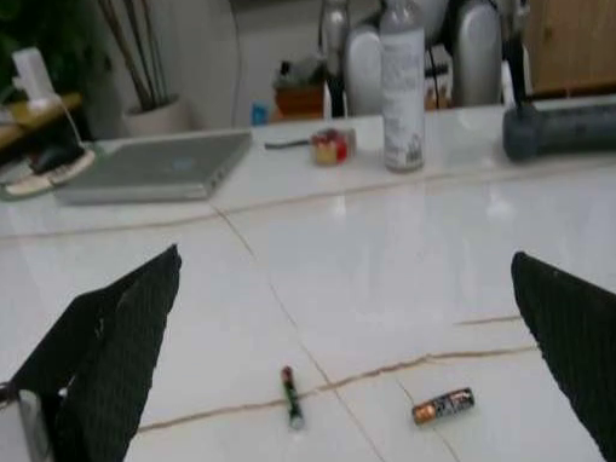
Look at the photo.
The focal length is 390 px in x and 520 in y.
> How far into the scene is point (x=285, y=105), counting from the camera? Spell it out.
two hundred twenty-four centimetres
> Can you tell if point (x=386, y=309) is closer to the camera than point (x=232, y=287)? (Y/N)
Y
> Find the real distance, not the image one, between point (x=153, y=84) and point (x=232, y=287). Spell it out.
two hundred forty-four centimetres
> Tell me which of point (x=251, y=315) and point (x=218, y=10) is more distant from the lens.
point (x=218, y=10)
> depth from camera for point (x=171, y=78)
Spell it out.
two hundred sixty-four centimetres
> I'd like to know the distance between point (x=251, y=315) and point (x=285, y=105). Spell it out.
one hundred ninety-six centimetres
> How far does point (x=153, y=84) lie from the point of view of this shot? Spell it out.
two hundred fifty-four centimetres
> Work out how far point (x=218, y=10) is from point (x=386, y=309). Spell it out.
two hundred thirty-seven centimetres
